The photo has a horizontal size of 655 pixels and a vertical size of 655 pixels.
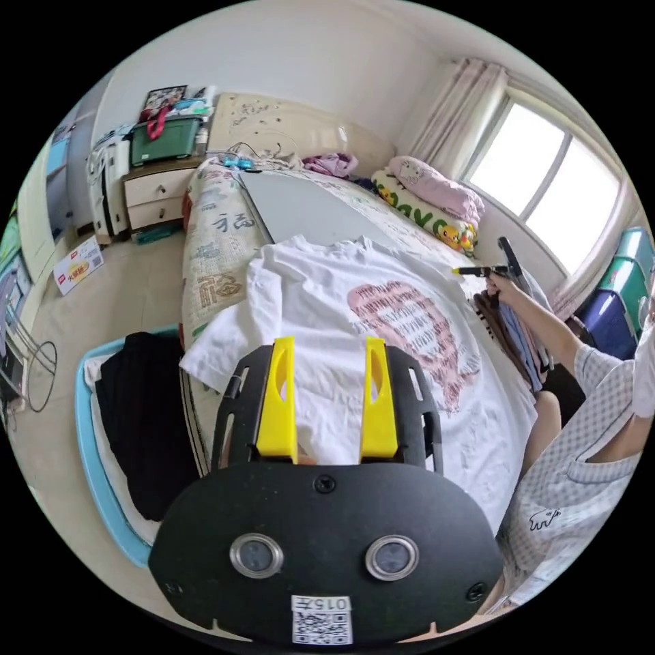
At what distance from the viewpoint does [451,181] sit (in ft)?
3.441

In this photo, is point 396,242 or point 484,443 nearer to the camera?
point 484,443

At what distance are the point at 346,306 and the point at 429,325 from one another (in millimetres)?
204

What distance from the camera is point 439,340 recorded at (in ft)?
1.245

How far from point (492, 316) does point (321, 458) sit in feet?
2.161

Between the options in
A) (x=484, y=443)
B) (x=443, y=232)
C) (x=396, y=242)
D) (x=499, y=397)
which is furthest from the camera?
(x=443, y=232)

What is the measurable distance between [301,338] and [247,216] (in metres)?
0.474

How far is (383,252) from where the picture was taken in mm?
572

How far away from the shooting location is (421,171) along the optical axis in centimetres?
114.3

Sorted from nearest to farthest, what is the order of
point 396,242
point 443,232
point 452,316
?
1. point 452,316
2. point 396,242
3. point 443,232

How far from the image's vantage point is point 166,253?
92.7 centimetres

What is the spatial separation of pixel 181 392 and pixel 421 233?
1394 millimetres

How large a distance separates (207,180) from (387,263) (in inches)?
38.64

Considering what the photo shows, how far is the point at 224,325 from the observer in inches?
10.22

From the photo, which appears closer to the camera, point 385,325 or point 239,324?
point 239,324

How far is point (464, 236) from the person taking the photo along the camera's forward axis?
3.840ft

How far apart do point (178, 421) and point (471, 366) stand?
66.0 centimetres

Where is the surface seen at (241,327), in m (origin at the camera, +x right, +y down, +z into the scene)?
(-0.132, -0.008, 0.265)

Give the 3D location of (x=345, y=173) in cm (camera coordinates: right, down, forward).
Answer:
(13.6, -154.6, 147.8)

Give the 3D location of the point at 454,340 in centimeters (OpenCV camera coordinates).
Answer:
(28.5, 1.7, 39.4)

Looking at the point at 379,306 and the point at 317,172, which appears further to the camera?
the point at 317,172

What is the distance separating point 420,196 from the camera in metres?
1.232

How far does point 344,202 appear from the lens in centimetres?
84.6
